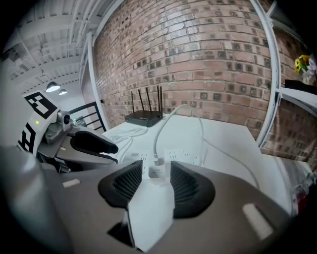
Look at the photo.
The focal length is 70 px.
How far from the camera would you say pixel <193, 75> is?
37.4 cm

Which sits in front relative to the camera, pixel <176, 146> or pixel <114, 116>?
pixel <176, 146>

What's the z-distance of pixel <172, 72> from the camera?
43.6 cm

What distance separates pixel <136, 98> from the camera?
74.4 cm

